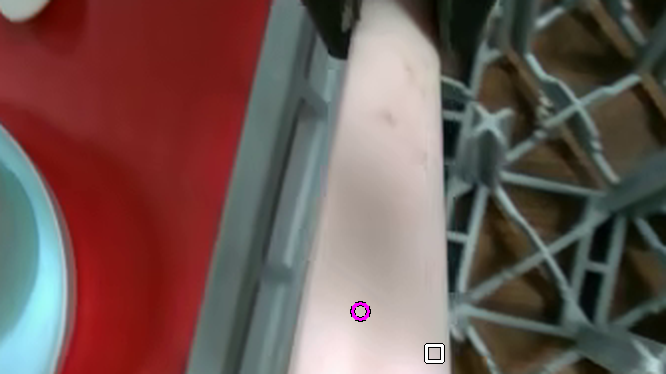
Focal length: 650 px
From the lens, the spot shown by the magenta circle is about 7.1 centimetres away.
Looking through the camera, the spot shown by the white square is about 7.0 centimetres away.
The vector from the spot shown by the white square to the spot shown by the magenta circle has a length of 0.9 centimetres.
